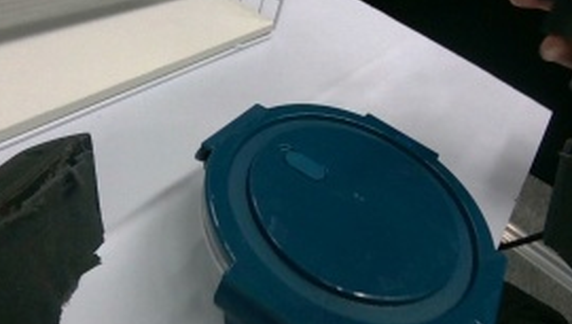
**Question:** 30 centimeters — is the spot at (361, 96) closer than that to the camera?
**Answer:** no

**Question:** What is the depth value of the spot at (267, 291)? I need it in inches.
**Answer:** Approximately 6.9 inches.

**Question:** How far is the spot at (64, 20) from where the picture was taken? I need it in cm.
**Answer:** 35.2 centimeters, roughly.

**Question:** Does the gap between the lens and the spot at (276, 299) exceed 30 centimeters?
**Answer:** no

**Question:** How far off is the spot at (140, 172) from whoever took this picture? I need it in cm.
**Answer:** Around 28.8 centimeters.

